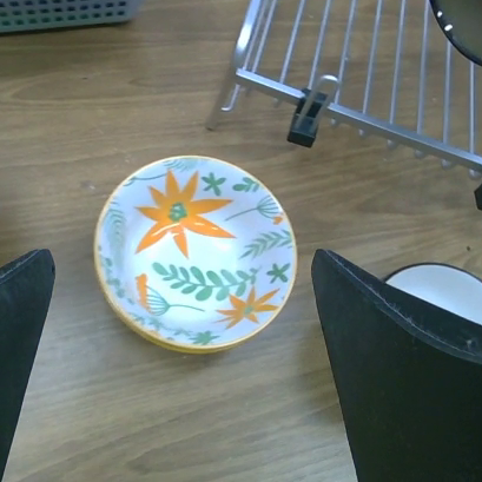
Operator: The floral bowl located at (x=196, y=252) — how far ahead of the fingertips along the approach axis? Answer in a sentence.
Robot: For the fingertips to be even with the floral bowl located at (x=196, y=252), the arm must advance 97 mm.
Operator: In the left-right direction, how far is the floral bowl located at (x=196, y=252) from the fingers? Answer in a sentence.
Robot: The side-to-side move that centers the gripper on the floral bowl located at (x=196, y=252) is 3 mm to the right.
